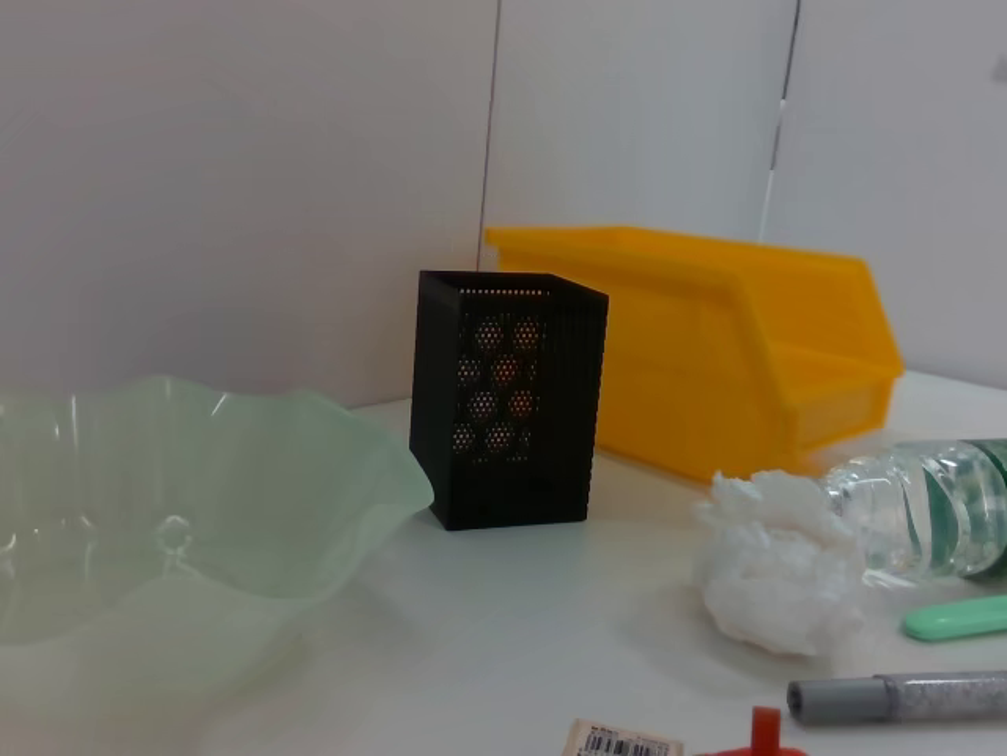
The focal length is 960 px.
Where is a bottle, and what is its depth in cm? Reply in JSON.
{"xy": [927, 506], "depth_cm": 39.2}
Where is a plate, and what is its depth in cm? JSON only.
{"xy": [175, 506], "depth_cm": 40.8}
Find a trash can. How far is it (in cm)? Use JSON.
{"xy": [707, 361], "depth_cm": 48.8}
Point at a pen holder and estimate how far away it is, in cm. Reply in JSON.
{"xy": [507, 403], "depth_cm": 42.1}
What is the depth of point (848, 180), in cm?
88.1
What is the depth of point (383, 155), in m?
0.57
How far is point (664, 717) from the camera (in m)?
0.30
